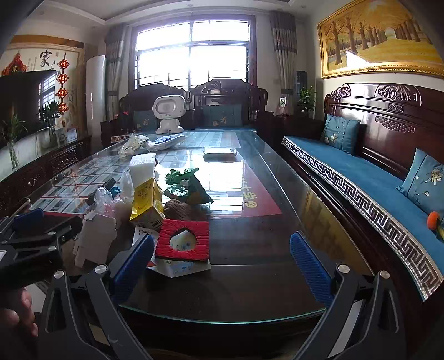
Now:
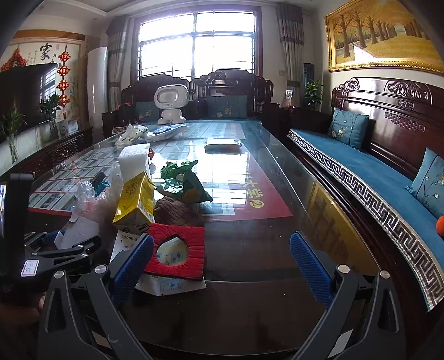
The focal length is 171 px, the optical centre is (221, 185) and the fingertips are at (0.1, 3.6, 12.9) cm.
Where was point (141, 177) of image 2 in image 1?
[150, 182]
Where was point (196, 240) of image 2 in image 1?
[202, 231]
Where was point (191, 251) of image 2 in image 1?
[198, 240]
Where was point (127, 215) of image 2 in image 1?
[143, 213]
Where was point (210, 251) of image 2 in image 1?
[213, 241]
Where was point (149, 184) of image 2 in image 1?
[158, 188]
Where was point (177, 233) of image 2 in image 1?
[186, 227]
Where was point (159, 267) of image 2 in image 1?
[173, 253]
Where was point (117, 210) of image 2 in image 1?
[132, 210]
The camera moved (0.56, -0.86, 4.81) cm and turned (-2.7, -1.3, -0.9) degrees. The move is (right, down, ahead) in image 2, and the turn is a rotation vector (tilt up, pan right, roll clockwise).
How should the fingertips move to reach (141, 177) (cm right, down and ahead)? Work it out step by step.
Same point in image 1: (150, 182)
Lens distortion: too large to triangulate
Depth by eye: about 26.1 cm
Right of the camera: about -13.3 cm
Down from the camera: about -1.5 cm
Offset = (right, down, depth) - fingertips = (-13.3, -1.5, 26.1) - (0.1, 3.6, 12.9) = (-13.4, -5.1, 13.2) cm
Would closing now pinch that exact spot? no
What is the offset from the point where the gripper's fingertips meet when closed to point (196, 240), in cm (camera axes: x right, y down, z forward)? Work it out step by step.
Same point in image 1: (202, 231)
Lens distortion: small
Corrected for the turn = (202, 231) rotated by (2.7, 1.3, 0.9) degrees = (205, 222)
Disparity in y = 222 - 240 = -18 px
Pixels from centre = 222 - 185 = 37 px
Depth = (focal length * move down - pixels from centre * move ahead) / disparity = (171 * (-0.86) - 37 * 4.81) / (-18) = (-147.06 - 177.97) / (-18) = -325.03 / (-18) = 18.1 cm
Right of the camera: about -2.7 cm
Down from the camera: about 6.1 cm
Offset = (right, down, depth) - fingertips = (-2.7, 6.1, 18.1) - (0.1, 3.6, 12.9) = (-2.8, 2.5, 5.2) cm
Would closing now pinch that exact spot? no
